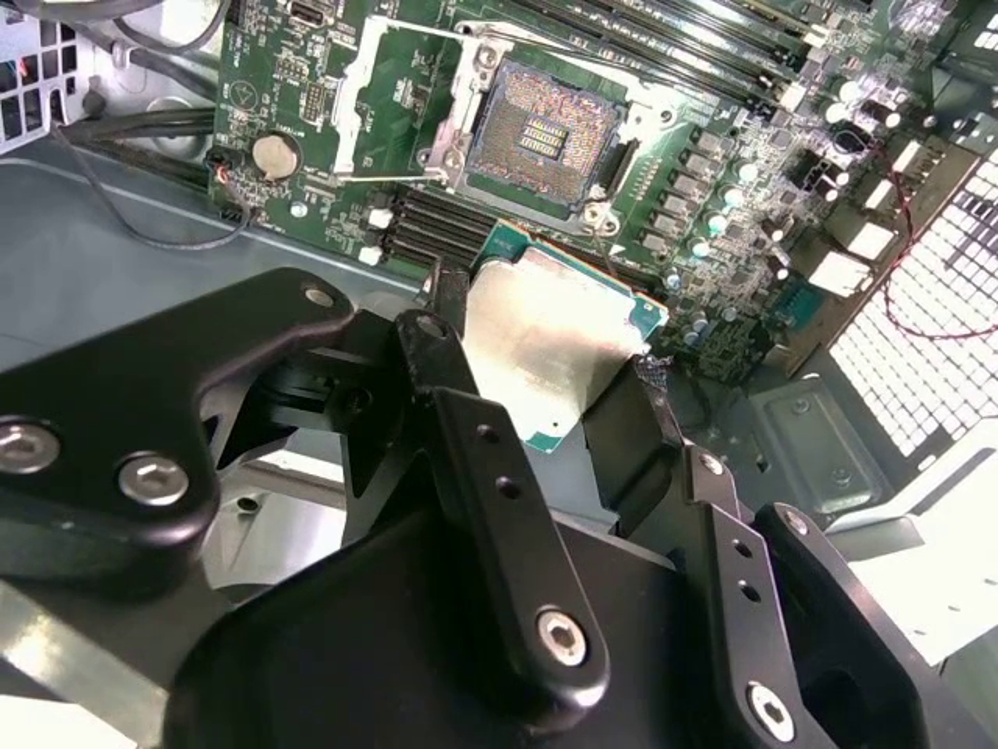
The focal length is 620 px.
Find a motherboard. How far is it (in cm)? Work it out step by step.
Location: (688, 144)
Edges: (214, 191), (914, 191)
Span in pixels = 914 − 214 = 700 px
Actual span ≈ 32.5 cm
Depth = focal length × actual span ÷ span in pixels = 620 × 32.5 ÷ 700 = 28.8 cm
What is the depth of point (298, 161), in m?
0.287
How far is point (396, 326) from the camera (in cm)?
11.3
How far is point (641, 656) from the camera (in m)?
0.076
